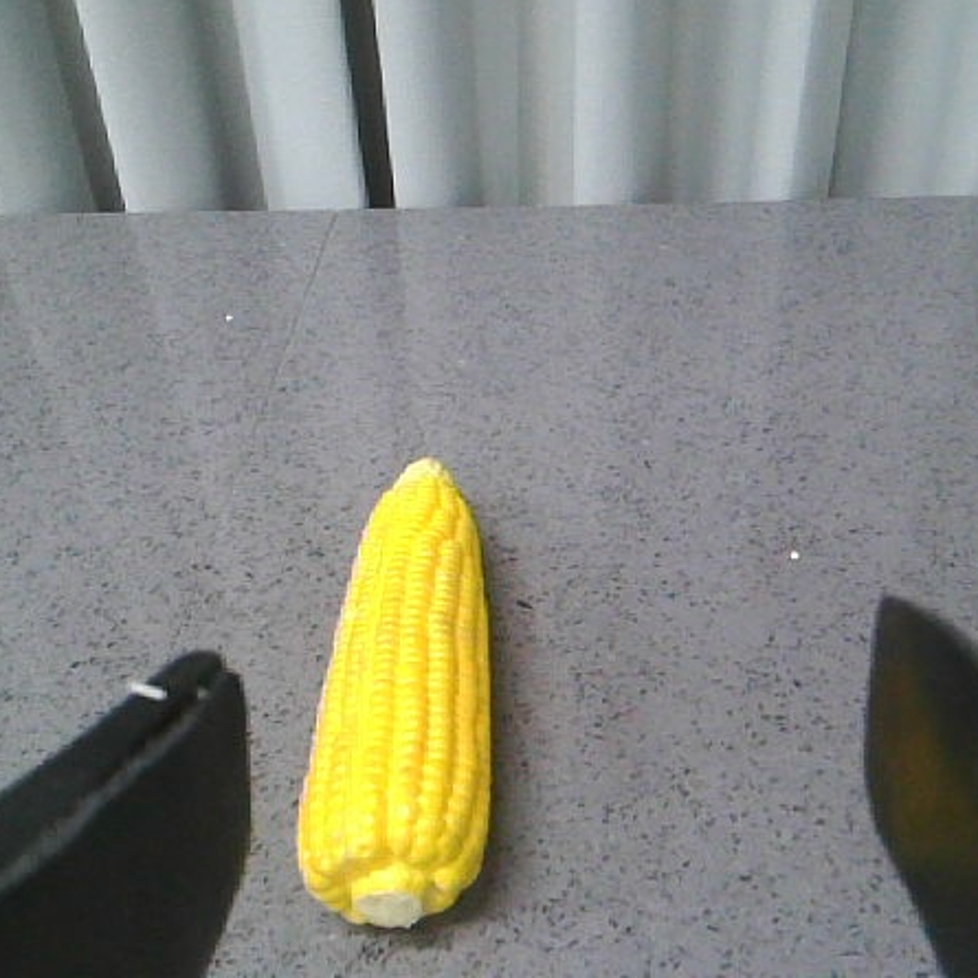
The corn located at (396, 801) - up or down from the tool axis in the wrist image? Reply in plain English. Head down to aim at the corn located at (396, 801).
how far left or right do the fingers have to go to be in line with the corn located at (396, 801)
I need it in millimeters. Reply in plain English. Around 41 millimetres left.
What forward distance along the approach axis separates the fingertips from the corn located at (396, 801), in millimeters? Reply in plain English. Roughly 128 millimetres.
